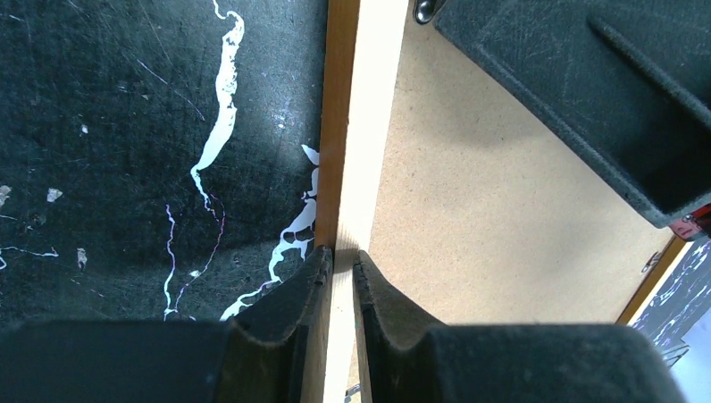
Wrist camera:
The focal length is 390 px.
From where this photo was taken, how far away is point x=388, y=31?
roughly 4.4 inches
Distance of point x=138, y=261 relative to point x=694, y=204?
roughly 6.5 inches
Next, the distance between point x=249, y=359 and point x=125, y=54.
roughly 3.7 inches
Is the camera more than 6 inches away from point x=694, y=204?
nope
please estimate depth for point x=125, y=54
roughly 3.9 inches
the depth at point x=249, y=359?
roughly 1.6 inches
